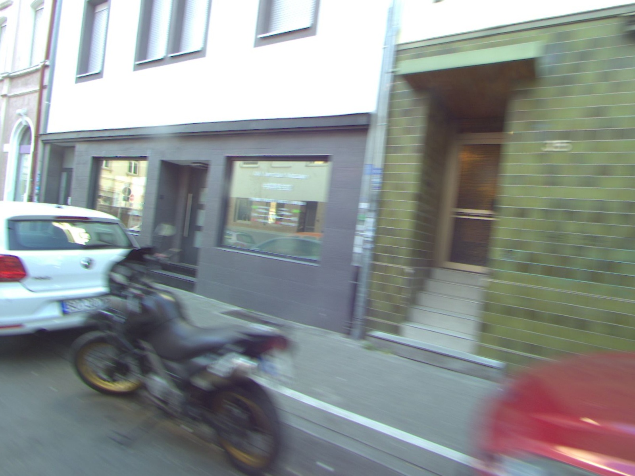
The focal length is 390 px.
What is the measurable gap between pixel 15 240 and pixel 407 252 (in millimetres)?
4346

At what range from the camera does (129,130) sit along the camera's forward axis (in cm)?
882

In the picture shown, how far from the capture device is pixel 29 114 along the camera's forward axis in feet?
39.9

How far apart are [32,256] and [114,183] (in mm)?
6594

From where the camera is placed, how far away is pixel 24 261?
3.80 m

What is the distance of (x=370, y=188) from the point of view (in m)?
5.55

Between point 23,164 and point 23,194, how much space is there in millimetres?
1038

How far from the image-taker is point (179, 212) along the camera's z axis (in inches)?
345

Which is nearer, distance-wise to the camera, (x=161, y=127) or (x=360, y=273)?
(x=360, y=273)

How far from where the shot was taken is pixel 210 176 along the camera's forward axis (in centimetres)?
749

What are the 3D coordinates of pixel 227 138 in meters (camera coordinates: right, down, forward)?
(-1.64, -1.76, 7.34)

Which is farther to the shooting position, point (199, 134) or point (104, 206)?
point (104, 206)

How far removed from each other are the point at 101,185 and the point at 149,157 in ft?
7.78

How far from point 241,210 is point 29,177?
27.6 ft

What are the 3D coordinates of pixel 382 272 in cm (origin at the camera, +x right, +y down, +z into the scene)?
(92, 47, 542)

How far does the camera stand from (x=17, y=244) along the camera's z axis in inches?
148

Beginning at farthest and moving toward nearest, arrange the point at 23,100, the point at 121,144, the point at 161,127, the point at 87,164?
the point at 23,100 → the point at 87,164 → the point at 121,144 → the point at 161,127

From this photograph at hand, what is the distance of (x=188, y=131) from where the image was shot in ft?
25.4

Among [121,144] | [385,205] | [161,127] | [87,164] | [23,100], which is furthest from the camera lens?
[23,100]

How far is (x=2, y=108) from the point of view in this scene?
514 inches

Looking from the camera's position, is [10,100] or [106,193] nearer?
[106,193]

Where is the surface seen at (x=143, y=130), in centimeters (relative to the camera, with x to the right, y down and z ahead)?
(-367, -220, 853)

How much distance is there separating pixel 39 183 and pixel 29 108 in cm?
254
